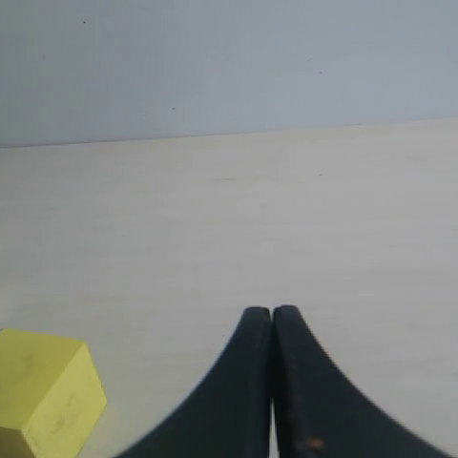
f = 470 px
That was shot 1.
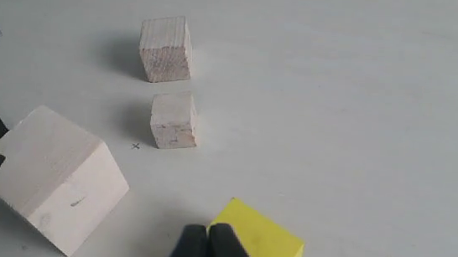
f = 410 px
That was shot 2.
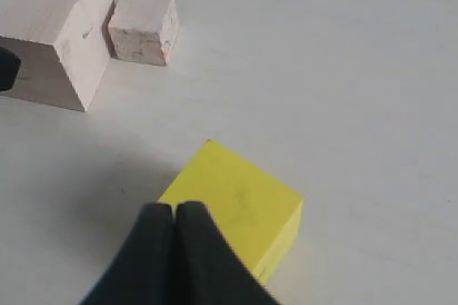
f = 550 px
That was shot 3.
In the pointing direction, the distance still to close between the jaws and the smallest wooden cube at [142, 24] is 27.3 centimeters.
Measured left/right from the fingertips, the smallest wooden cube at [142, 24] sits 1.5 centimeters left.
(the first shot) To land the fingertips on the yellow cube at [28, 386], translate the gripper 12.9 centimeters left, 10.7 centimeters down and 11.0 centimeters forward.
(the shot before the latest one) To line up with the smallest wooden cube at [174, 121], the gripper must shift left.
